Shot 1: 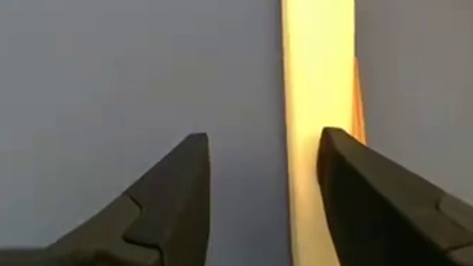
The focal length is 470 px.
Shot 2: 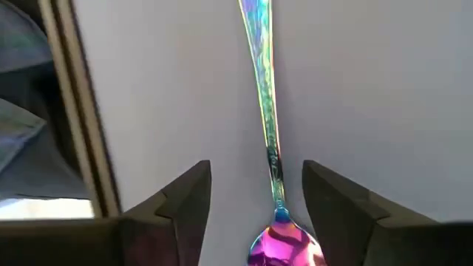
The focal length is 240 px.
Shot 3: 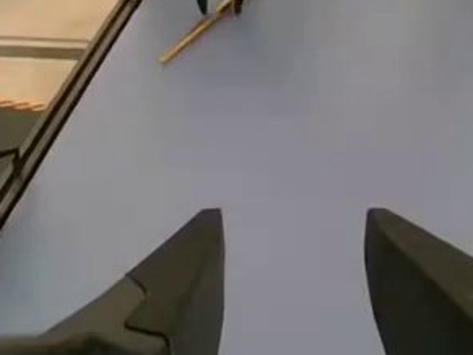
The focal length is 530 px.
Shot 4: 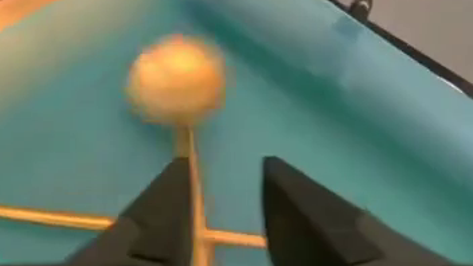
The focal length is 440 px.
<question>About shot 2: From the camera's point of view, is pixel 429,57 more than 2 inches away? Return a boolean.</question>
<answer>true</answer>
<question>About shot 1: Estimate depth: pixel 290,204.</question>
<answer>4.3 inches</answer>
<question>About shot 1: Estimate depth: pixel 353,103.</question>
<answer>4.5 inches</answer>
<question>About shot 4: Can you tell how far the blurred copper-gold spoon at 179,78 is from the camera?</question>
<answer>8.4 inches</answer>
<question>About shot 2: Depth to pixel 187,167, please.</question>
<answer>5.5 inches</answer>
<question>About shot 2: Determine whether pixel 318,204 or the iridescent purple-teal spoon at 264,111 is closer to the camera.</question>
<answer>pixel 318,204</answer>
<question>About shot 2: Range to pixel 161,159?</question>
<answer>5.6 inches</answer>
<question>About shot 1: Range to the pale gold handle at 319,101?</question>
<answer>4.5 inches</answer>
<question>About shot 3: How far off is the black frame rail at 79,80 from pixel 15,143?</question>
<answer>3.1 inches</answer>
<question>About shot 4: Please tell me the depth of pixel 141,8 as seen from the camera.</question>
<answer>9.2 inches</answer>
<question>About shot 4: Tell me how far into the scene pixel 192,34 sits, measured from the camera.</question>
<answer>10.3 inches</answer>
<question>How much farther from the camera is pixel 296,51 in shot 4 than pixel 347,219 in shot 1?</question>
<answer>6.3 inches</answer>
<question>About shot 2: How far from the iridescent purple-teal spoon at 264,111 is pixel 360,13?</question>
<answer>2.4 inches</answer>
